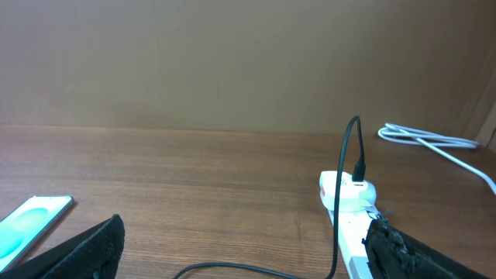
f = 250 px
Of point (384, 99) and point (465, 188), point (465, 188) is lower.
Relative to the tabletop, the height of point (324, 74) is 14.9 cm.
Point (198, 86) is 11.3 cm above the tabletop.
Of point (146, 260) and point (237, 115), point (237, 115) is higher.
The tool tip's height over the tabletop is 18.7 cm.
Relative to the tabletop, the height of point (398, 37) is 23.2 cm.
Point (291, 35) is 22.9 cm above the tabletop.
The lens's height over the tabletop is 26.0 cm.
